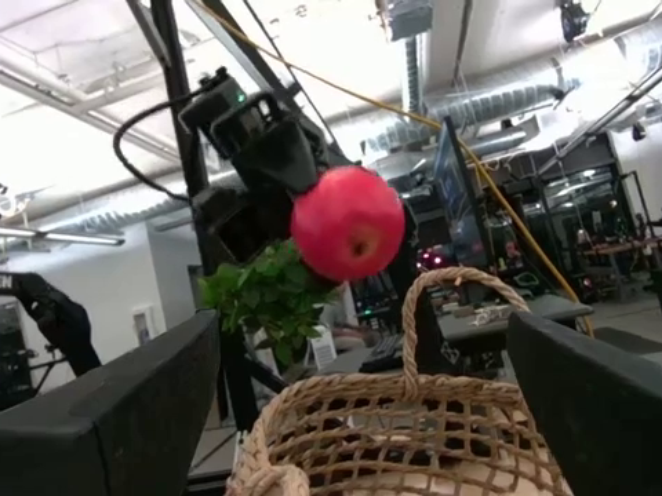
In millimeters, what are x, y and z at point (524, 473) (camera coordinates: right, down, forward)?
(173, 202, 397)

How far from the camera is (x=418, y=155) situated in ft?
17.682

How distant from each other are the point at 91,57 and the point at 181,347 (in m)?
3.818

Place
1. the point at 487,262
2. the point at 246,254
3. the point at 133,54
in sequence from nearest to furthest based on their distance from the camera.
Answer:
the point at 246,254 < the point at 487,262 < the point at 133,54

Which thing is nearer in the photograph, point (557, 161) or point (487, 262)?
point (487, 262)

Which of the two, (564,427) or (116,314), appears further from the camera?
(116,314)

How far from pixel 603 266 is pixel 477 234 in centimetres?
541.0

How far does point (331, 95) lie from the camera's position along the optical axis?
422.3 cm

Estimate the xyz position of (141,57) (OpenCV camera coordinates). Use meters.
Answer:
(-1.414, -1.423, 3.325)

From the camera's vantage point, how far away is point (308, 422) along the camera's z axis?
1.421ft

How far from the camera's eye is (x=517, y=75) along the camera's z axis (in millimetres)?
4403

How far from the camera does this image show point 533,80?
435.9cm

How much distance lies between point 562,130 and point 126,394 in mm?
6096

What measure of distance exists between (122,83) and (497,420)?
3724 millimetres

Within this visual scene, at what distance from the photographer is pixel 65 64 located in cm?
321.5

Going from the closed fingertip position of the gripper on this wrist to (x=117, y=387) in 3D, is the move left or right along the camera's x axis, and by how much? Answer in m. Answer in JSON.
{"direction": "left", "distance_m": 0.042}

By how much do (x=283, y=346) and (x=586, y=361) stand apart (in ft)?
2.010

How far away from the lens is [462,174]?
1.084 m

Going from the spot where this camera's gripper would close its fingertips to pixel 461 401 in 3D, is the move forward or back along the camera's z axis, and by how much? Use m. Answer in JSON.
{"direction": "forward", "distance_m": 0.322}

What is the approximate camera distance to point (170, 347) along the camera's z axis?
3.29 inches

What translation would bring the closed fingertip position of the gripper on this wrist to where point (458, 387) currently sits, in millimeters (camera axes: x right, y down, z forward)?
(111, 113, 314)

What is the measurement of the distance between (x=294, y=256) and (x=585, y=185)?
607.2 cm

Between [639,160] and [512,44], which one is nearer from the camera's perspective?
[512,44]

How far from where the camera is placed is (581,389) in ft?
0.265

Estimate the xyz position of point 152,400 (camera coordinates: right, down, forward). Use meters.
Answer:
(-0.029, 0.025, 0.072)

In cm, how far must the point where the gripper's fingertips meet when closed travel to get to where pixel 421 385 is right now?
35.6

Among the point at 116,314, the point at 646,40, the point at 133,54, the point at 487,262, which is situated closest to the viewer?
the point at 487,262
